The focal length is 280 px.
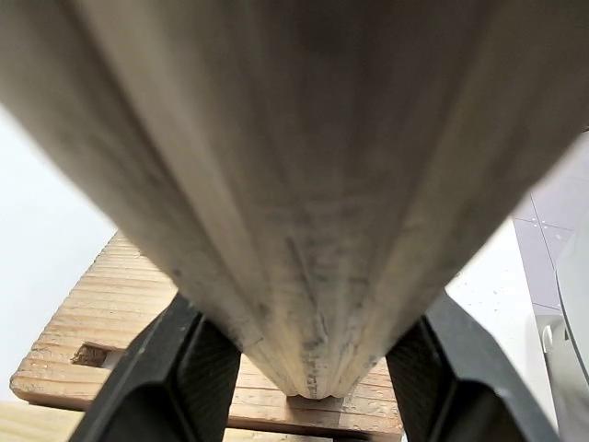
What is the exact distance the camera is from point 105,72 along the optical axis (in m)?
0.03

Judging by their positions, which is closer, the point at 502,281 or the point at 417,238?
the point at 417,238

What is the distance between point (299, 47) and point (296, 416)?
13.7cm

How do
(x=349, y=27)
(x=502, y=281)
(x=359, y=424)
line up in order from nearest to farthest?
(x=349, y=27) < (x=359, y=424) < (x=502, y=281)

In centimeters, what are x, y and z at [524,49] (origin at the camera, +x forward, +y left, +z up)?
(2.7, -2.2, 1.9)

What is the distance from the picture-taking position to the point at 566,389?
0.619ft

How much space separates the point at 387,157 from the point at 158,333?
0.06m

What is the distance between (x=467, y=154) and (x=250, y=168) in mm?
26

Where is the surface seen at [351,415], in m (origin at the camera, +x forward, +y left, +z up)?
(0.125, -0.022, -0.079)

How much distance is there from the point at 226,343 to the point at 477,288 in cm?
24.1

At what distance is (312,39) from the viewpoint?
0.03 m

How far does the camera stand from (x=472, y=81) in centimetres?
2.9

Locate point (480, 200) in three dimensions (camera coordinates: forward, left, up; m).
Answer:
(0.038, -0.024, 0.005)

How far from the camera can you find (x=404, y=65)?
0.03 meters

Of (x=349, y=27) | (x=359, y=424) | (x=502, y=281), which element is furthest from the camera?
(x=502, y=281)

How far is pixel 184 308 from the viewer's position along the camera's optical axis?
65 mm

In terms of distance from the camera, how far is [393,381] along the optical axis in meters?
0.07

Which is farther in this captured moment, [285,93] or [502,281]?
[502,281]

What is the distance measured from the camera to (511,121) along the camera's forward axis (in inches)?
1.23

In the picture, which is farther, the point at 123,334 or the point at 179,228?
the point at 123,334

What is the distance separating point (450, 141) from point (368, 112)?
10 mm

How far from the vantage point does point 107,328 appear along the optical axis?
0.527 ft
